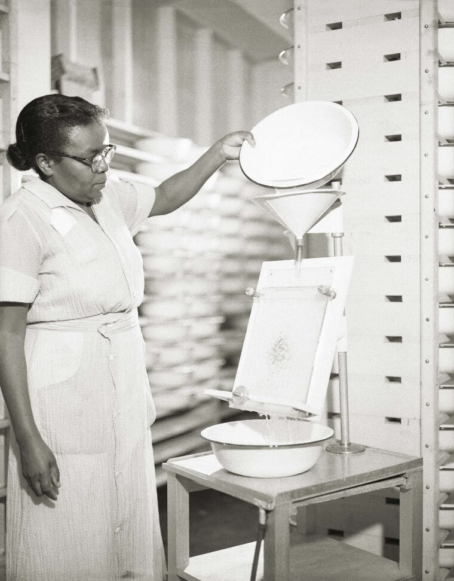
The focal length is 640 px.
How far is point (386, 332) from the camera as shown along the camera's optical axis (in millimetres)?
2268

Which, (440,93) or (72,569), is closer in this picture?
(72,569)

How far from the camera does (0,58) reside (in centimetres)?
263

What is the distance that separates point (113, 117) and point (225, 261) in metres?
1.25

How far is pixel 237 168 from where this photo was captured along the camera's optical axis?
183 inches

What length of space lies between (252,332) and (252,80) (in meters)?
3.74

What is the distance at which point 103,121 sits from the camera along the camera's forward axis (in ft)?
5.88

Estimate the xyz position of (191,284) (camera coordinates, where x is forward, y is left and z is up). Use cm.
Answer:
(403, 23, 4)

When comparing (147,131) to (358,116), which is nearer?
(358,116)

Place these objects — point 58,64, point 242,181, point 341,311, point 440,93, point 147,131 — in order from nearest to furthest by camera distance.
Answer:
point 341,311
point 440,93
point 58,64
point 147,131
point 242,181

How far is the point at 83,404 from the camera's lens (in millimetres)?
1701

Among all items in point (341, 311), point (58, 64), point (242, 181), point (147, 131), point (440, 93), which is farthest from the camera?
point (242, 181)

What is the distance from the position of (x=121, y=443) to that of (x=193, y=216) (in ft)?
8.23

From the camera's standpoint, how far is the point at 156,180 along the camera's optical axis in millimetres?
3658

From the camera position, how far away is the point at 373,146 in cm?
229

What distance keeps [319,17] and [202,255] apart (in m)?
2.03

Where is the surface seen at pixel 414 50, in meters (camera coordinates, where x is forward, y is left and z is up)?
(2.20, -0.65, 0.83)

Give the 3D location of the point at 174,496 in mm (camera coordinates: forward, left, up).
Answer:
(1907, 157, -616)

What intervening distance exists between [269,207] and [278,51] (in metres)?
3.64

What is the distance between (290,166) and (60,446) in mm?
1032

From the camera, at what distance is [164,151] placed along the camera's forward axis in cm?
370

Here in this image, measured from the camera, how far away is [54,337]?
1687 mm

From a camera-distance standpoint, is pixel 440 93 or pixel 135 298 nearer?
pixel 135 298
